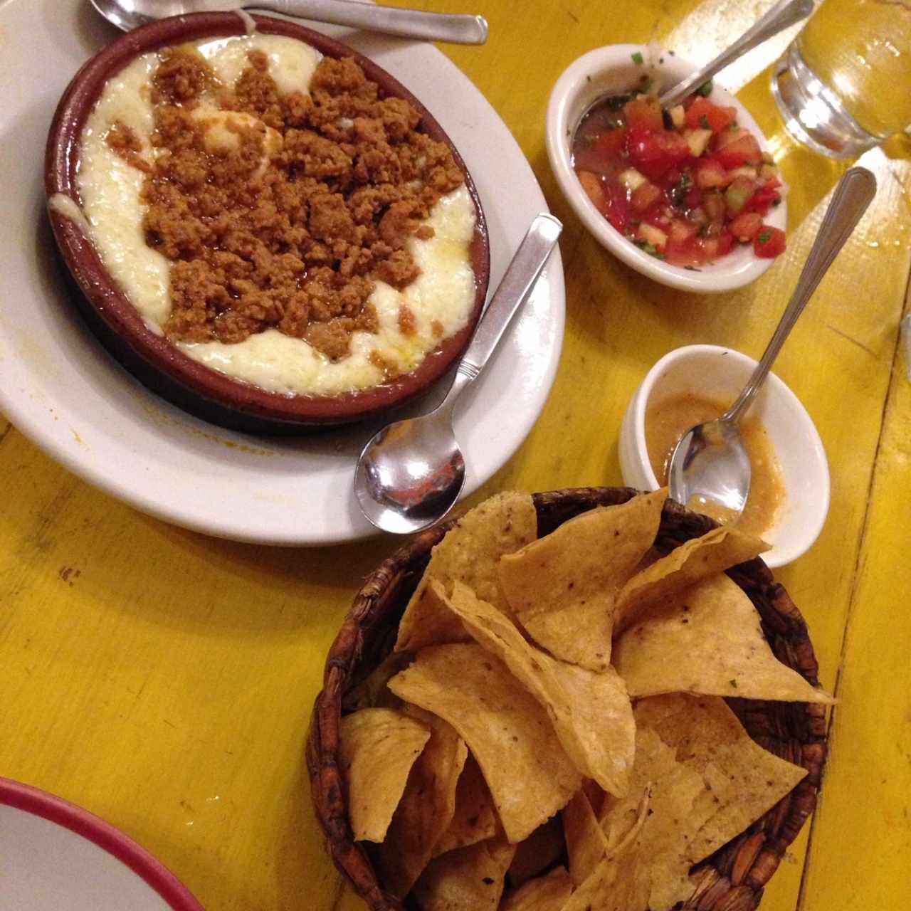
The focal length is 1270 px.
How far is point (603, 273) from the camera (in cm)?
55.1
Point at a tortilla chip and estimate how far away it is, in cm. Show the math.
Position in the image: (707, 650)
Endpoints: (623, 634), (833, 699)
Span in the image = √((833 − 623)² + (699 − 634)²) = 220 px
True span ≈ 7.2 cm
Distance from the camera = focal length × true span ÷ span in the image = 1270 × 7.2 ÷ 220 = 41.6 cm
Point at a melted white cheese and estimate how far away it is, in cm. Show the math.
Position in the image: (269, 345)
Endpoints: (85, 129), (433, 348)
Span in the image = √((433 − 85)² + (348 − 129)²) = 411 px
True span ≈ 14.4 cm
Distance from the camera = focal length × true span ÷ span in the image = 1270 × 14.4 ÷ 411 = 44.5 cm
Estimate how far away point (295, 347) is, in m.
0.45
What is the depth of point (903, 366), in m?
0.59
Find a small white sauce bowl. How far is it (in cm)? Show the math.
Position in the image: (617, 81)
Endpoints: (578, 59), (722, 290)
Span in the image = √((722 − 578)² + (290 − 59)²) = 272 px
True span ≈ 11.6 cm
Distance from the camera = focal length × true span ÷ span in the image = 1270 × 11.6 ÷ 272 = 54.2 cm
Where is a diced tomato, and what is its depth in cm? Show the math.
Position in the image: (657, 151)
Endpoints: (630, 152), (689, 150)
Span in the image = √((689 − 630)² + (152 − 150)²) = 59 px
True span ≈ 2.6 cm
Distance from the camera = focal length × true span ÷ span in the image = 1270 × 2.6 ÷ 59 = 56.0 cm
